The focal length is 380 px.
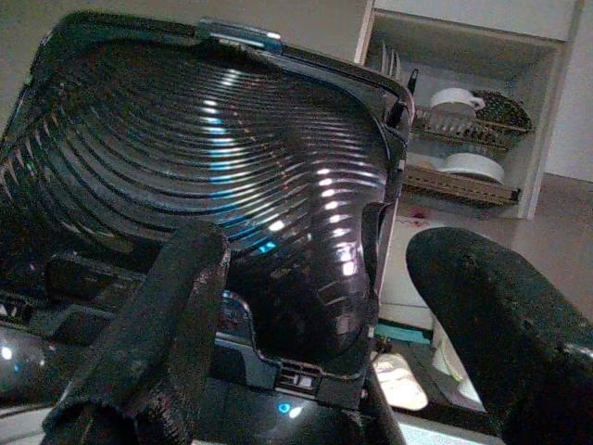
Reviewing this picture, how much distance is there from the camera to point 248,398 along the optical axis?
412 mm

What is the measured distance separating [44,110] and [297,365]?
41.1cm

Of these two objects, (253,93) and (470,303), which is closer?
(470,303)

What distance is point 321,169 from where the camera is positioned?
1.401 feet

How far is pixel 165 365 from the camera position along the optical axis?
5.9cm

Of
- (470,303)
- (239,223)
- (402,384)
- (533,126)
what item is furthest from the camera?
(533,126)

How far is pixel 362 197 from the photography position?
43.2cm

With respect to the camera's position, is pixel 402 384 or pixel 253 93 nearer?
pixel 253 93

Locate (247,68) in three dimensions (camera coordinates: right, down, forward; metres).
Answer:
(-0.059, -0.184, 0.458)

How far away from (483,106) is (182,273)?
1380 millimetres

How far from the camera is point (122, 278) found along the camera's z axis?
410 mm

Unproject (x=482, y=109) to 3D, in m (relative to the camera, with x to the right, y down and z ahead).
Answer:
(0.623, -0.363, 1.252)

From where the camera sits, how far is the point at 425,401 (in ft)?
2.852

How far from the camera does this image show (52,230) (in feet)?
1.331

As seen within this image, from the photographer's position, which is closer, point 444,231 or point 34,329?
point 444,231

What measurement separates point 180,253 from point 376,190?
0.383m

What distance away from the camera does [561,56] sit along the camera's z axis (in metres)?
1.179

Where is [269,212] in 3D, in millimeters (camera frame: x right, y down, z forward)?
(-29, -6, 407)

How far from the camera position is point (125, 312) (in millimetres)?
65

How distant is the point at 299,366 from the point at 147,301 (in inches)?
14.89

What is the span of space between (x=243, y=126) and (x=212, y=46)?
11.6cm

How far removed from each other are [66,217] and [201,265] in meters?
0.396

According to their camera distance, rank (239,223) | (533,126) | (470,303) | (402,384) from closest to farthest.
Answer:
(470,303)
(239,223)
(402,384)
(533,126)
